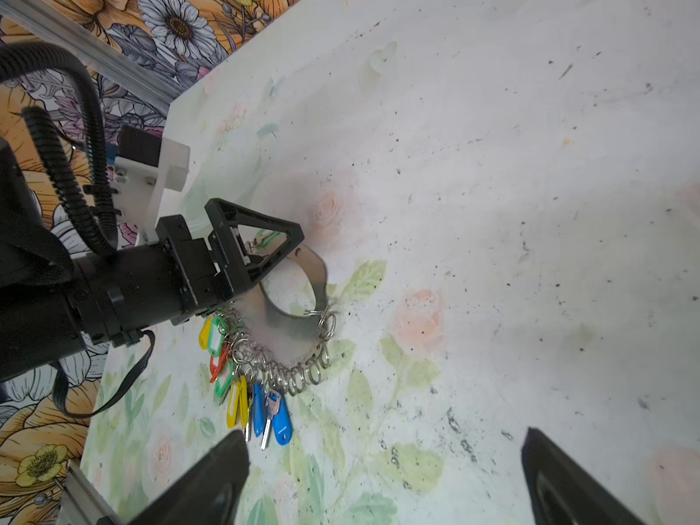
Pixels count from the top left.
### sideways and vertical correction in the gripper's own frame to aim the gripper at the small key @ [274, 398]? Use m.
Left by 0.104 m and down by 0.140 m.

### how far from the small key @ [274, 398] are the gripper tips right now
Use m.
0.228 m.

